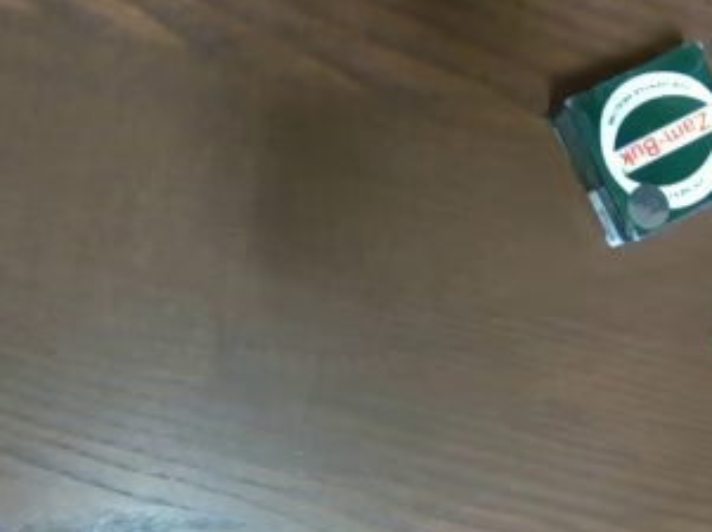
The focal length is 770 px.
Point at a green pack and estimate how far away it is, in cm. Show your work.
Pixel: (651, 135)
Edge pixels: (621, 76), (687, 212)
Size in pixels = √((687 − 621)² + (212 − 76)²) = 151 px
Physical size ≈ 6.0 cm
Distance = focal length × physical size / size in pixels = 770 × 6.0 / 151 = 30.6 cm
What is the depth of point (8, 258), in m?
0.295
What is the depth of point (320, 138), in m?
0.313
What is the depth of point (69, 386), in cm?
29.5
